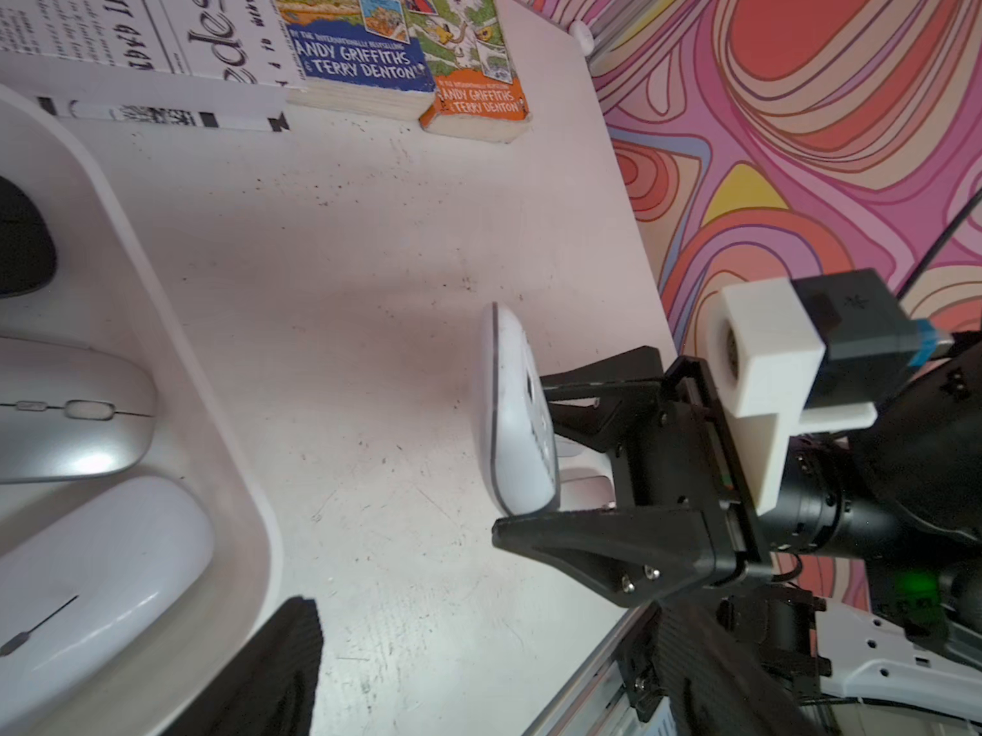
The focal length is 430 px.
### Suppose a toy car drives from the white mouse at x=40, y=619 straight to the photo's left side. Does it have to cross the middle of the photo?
no

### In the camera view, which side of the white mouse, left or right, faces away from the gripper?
left

